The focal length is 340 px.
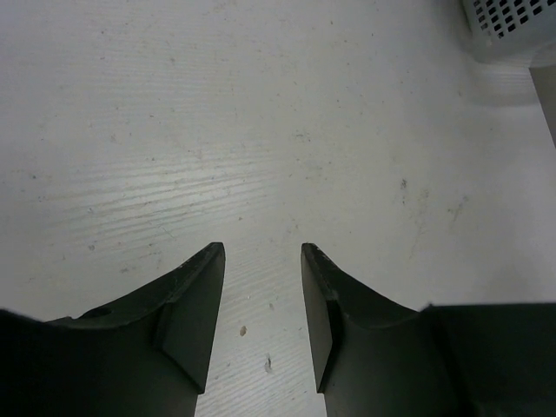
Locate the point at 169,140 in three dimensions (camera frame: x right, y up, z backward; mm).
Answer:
(-62, 44, -205)

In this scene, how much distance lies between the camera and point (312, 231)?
248mm

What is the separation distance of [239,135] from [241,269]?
0.297 ft

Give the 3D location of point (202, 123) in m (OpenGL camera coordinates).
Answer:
(-0.044, 0.058, -0.218)

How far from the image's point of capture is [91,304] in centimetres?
16.9

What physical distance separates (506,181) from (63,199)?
0.466 m

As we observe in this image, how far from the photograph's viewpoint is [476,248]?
35.4cm

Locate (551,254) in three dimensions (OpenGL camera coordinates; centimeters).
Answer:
(36.8, -5.5, -44.1)

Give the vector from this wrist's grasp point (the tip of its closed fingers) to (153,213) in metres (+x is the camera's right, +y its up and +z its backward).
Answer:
(-0.063, 0.017, -0.043)

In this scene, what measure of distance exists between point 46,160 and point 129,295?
123mm

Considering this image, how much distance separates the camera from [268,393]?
0.209 metres

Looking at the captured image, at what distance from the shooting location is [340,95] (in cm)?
28.9

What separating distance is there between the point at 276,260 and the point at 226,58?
145 millimetres

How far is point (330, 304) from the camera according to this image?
82mm

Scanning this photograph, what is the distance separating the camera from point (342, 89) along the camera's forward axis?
0.292 metres

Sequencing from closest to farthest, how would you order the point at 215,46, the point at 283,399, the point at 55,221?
the point at 55,221
the point at 283,399
the point at 215,46

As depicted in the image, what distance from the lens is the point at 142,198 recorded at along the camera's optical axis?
19.1 cm

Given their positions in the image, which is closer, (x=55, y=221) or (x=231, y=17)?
(x=55, y=221)

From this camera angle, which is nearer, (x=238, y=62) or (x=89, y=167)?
(x=89, y=167)

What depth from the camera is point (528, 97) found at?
49.5 centimetres

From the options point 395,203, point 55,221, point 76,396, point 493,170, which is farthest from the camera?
point 493,170

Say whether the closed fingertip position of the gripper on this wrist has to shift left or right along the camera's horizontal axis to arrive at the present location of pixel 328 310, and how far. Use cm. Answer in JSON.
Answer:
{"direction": "right", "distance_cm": 1.9}

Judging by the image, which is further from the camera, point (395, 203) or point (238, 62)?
point (395, 203)

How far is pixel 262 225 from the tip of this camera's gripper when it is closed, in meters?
0.079

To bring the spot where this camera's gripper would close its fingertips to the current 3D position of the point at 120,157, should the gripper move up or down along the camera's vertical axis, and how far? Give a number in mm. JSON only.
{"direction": "up", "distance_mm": 48}

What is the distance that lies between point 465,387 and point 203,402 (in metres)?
0.189

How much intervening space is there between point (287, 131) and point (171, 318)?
19.5 centimetres
